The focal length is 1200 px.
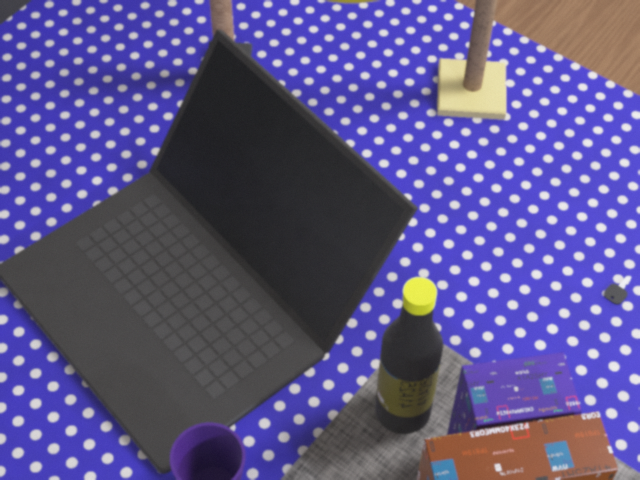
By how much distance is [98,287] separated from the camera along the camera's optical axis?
1343mm

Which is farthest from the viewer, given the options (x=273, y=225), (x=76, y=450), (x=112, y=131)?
(x=112, y=131)

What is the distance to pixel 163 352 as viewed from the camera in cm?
129.5

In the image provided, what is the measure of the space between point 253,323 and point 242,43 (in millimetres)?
425

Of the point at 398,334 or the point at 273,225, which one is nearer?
the point at 398,334

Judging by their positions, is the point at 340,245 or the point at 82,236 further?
the point at 82,236

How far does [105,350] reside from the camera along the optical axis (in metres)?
1.296

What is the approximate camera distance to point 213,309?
1.326m

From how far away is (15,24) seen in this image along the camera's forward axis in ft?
5.235

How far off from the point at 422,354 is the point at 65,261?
0.459 meters

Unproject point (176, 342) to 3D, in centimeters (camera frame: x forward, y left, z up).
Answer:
(130.2, 15.6, -11.2)

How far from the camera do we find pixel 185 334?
1307 millimetres

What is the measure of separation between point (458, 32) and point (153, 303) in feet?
1.879

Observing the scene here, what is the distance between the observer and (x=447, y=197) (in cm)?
143.6

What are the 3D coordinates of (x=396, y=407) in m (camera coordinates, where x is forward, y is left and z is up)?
(1.209, -0.077, -0.169)

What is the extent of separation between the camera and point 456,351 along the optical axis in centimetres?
131.3

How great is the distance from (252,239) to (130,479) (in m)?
0.299

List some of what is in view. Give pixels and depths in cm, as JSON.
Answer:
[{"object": "laptop", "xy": [214, 259], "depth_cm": 136.5}, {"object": "key", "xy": [617, 292], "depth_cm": 135.7}]
